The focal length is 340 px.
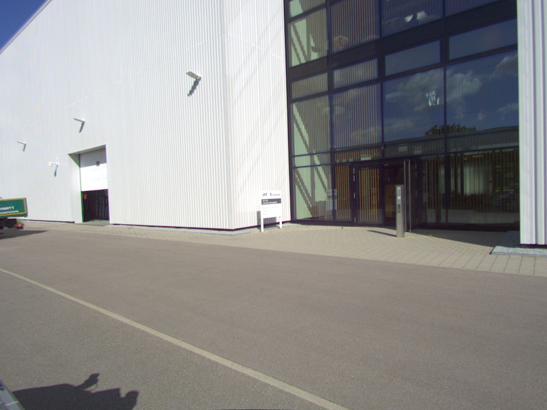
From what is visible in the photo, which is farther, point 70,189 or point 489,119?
point 70,189

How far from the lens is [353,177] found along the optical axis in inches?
541

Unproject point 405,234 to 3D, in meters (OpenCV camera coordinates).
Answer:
(3.88, 0.84, 10.25)

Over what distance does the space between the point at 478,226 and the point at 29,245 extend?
52.0 feet

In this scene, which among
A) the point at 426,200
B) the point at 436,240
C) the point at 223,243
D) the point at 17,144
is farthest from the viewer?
the point at 17,144

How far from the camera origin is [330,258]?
7.64 meters

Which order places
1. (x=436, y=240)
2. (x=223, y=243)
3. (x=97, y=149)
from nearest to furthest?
(x=436, y=240)
(x=223, y=243)
(x=97, y=149)

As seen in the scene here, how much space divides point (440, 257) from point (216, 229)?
806 cm

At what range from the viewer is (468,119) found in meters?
11.3

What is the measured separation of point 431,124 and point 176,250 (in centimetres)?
923

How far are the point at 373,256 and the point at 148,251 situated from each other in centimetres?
612

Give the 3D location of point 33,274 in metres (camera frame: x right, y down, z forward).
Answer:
(-5.28, 1.50, 7.22)

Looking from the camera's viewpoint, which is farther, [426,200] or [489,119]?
[426,200]

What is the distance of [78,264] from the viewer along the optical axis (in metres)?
8.20

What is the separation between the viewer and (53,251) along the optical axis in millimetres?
10477

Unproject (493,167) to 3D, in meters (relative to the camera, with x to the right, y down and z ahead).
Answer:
(6.79, -1.13, 10.98)

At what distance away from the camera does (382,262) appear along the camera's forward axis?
6.95m

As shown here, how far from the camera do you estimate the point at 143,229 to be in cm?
1578

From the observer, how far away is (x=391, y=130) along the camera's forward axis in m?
12.7

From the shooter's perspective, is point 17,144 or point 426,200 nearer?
point 426,200

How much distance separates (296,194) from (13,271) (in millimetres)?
11145

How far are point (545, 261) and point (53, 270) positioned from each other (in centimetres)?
1018

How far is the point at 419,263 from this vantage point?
6.76m
